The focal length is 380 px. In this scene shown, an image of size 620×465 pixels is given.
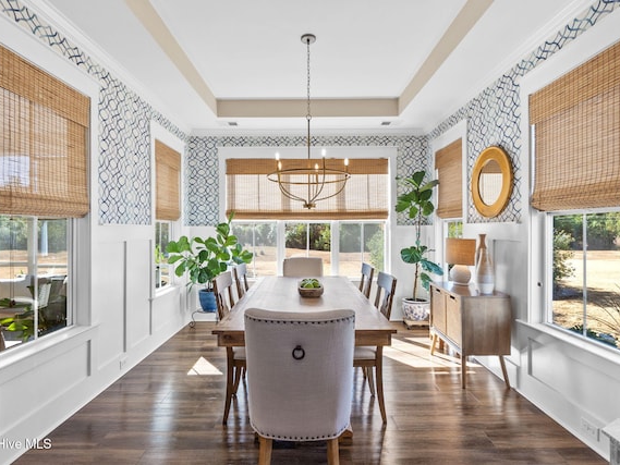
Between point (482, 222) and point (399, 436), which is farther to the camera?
point (482, 222)

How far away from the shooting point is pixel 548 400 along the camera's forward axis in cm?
275

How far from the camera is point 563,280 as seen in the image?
2.87 meters

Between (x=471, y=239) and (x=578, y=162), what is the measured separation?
139 cm

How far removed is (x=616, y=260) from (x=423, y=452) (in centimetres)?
164

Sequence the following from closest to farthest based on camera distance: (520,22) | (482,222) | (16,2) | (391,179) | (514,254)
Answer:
1. (16,2)
2. (520,22)
3. (514,254)
4. (482,222)
5. (391,179)

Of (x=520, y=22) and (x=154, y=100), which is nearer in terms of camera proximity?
(x=520, y=22)

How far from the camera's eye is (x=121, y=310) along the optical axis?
3398 mm

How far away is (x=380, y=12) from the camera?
2.91 metres

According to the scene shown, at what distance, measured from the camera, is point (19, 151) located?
2.22m

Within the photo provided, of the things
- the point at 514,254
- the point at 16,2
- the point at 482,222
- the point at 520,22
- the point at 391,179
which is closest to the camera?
the point at 16,2

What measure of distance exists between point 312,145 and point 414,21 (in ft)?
8.45

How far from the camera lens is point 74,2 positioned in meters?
2.31

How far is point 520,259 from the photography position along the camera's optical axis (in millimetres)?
3139

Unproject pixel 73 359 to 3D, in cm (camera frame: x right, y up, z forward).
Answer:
(-170, -91, 271)

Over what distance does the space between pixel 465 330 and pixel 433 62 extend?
2.42 m

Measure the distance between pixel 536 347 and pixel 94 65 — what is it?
4.04m

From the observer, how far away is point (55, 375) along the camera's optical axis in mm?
2511

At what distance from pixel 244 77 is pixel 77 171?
81.1 inches

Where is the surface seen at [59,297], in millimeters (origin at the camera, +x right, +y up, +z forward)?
(-1839, -479, 2762)

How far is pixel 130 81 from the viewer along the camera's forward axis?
3.53 meters

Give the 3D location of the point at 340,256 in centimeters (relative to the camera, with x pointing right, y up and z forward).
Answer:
(43, -34, 552)

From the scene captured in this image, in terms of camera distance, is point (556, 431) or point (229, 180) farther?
point (229, 180)
